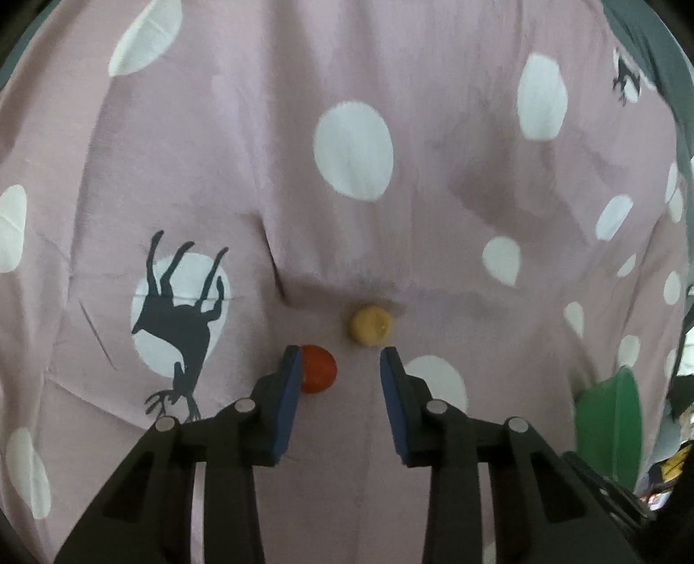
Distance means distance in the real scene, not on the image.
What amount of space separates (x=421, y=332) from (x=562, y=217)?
20.3 cm

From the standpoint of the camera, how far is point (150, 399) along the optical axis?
110mm

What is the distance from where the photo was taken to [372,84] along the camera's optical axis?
15.0 centimetres

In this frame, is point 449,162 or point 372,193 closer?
point 372,193

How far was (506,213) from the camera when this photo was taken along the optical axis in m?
0.23

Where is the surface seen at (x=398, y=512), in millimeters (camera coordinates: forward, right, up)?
(127, 34, -148)

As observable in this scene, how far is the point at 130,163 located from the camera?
111 millimetres

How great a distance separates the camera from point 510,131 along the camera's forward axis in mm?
163

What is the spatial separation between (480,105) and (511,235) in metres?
0.15

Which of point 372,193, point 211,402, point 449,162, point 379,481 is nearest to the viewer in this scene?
point 211,402

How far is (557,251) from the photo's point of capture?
0.26m

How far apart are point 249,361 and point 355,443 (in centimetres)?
8.4

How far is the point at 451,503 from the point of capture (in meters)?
0.04

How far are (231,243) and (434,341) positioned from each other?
6.18 inches

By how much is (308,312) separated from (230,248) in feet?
0.20

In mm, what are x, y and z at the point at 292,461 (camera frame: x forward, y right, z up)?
(126, -30, -100)

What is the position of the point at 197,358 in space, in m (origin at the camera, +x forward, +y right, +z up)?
(0.120, -0.075, -0.038)

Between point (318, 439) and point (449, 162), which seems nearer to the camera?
point (318, 439)

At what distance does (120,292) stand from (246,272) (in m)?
0.09

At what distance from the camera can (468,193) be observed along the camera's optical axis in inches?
8.55

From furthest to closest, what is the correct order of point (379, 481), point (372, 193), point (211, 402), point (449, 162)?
point (449, 162) > point (372, 193) > point (379, 481) > point (211, 402)

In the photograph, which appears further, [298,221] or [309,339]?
[309,339]

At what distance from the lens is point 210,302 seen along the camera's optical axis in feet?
0.43
